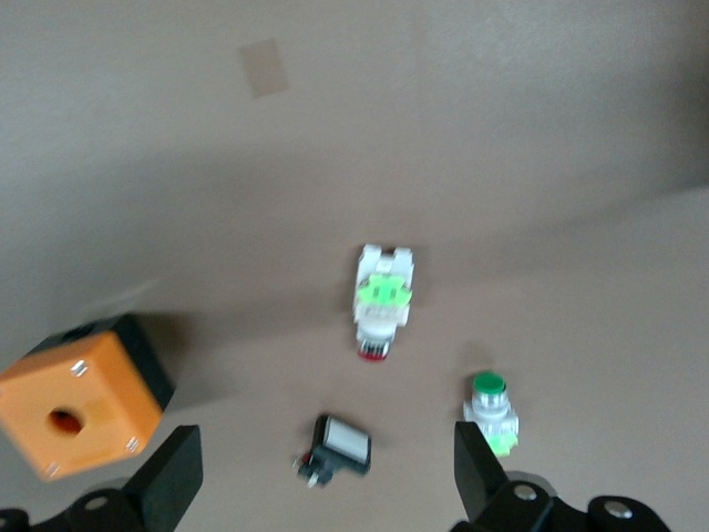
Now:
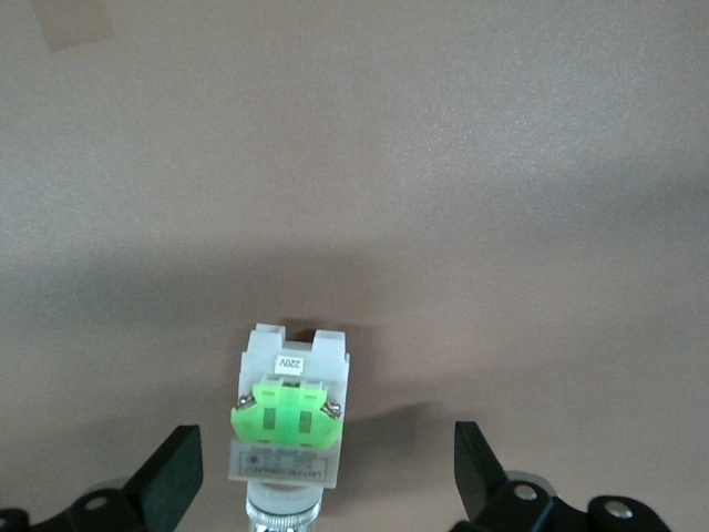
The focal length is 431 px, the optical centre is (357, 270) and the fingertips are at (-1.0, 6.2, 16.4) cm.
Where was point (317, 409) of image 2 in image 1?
[399, 287]
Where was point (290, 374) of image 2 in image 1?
[385, 270]
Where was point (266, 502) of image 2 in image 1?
[370, 332]
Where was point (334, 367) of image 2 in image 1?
[406, 267]
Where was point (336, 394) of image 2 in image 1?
[407, 280]
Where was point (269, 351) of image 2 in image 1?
[374, 260]
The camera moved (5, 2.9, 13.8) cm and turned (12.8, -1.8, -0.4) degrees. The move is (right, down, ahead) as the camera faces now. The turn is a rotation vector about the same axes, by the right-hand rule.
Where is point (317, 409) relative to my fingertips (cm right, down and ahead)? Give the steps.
Match in image 1: (399, 287)
Lens distortion: small
Without the rotation = (399, 287) rotated by (-12.8, 1.8, 0.4) degrees = (414, 387)
Parallax in x = 414 - 317 = 97 px
Pixels from centre = 414 - 357 = 57 px
Depth = (focal length × move right - pixels from centre × move ahead) / parallax = (431 × 5 - 57 × 13.8) / 97 = (2155 - 786.6) / 97 = 1368.4 / 97 = 14.1 cm
Right of the camera = (x - centre x) × depth / focal length = (317 - 357) × 14.1 / 431 = -1.3 cm
Down from the camera = (y - centre y) × depth / focal length = (409 - 270) × 14.1 / 431 = 4.5 cm
Offset = (right, down, depth) - fingertips = (-1.3, 4.5, 14.1) - (-1.0, 6.2, 16.4) = (-0.3, -1.7, -2.3) cm
Between the fingers? no
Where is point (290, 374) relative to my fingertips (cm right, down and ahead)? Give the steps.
Match in image 1: (385, 270)
Lens distortion: small
Without the rotation = (385, 270) rotated by (-12.8, 1.8, 0.4) degrees = (399, 368)
Parallax in x = 399 - 290 = 109 px
Pixels from centre = 399 - 357 = 42 px
Depth = (focal length × move right - pixels from centre × move ahead) / parallax = (431 × 5 - 42 × 13.8) / 109 = (2155 - 579.6) / 109 = 1575.4 / 109 = 14.5 cm
Right of the camera = (x - centre x) × depth / focal length = (290 - 357) × 14.5 / 431 = -2.3 cm
Down from the camera = (y - centre y) × depth / focal length = (374 - 270) × 14.5 / 431 = 3.5 cm
Offset = (right, down, depth) - fingertips = (-2.3, 3.5, 14.5) - (-1.0, 6.2, 16.4) = (-1.3, -2.7, -1.9) cm
Between the fingers? no
